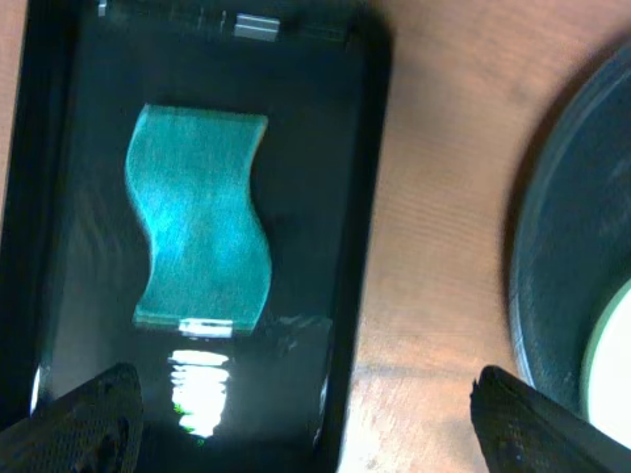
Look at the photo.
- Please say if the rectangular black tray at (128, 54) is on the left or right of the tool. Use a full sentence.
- Measured against the claw, the rectangular black tray at (128, 54) lies left.
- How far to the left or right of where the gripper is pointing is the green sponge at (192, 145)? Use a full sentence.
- The lateral move that lines the hand up with the green sponge at (192, 145) is 0.062m left.
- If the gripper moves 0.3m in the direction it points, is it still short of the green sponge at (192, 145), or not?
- No.
